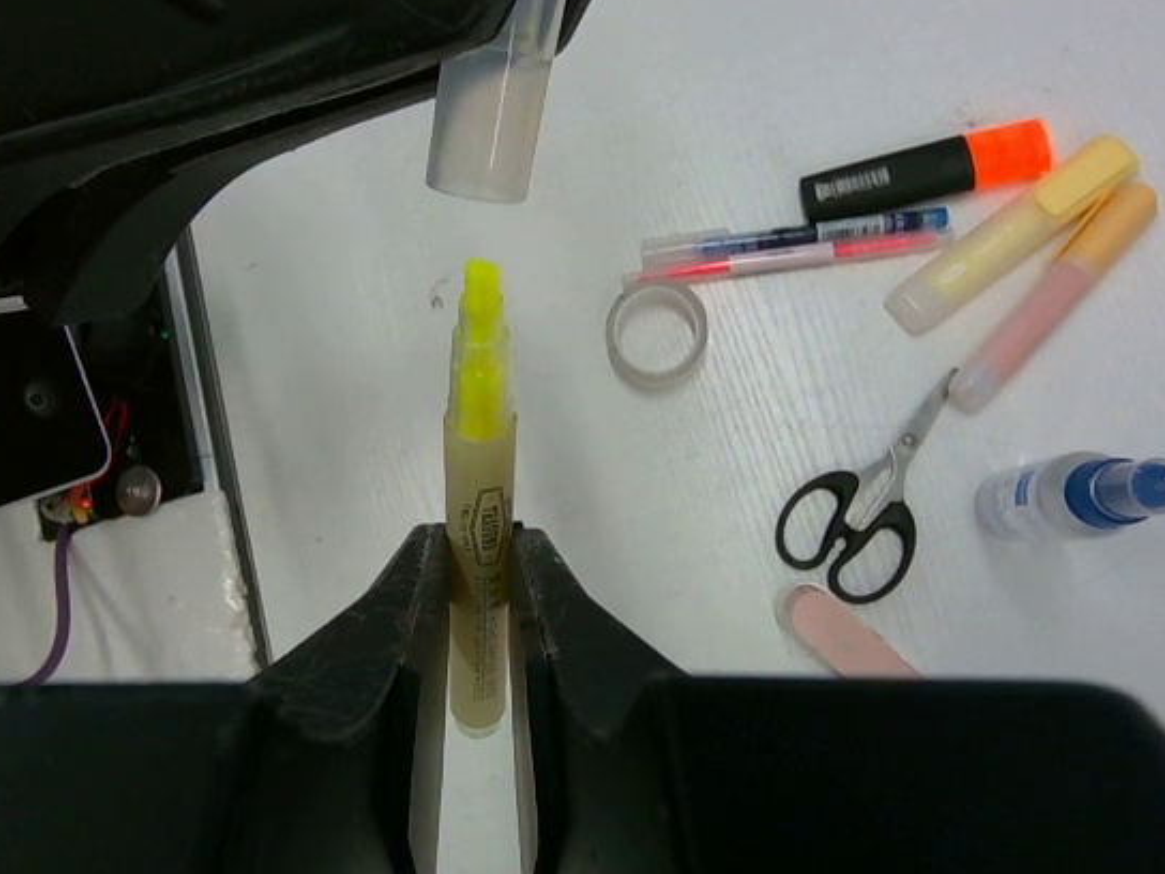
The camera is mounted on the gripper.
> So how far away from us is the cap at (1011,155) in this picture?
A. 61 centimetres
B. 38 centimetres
B
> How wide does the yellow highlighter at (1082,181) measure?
2 centimetres
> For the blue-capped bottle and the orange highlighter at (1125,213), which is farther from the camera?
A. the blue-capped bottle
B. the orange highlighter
B
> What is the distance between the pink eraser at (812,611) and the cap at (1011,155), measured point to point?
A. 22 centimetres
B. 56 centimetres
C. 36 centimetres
A
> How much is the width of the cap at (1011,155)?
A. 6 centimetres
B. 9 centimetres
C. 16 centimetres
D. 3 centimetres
D
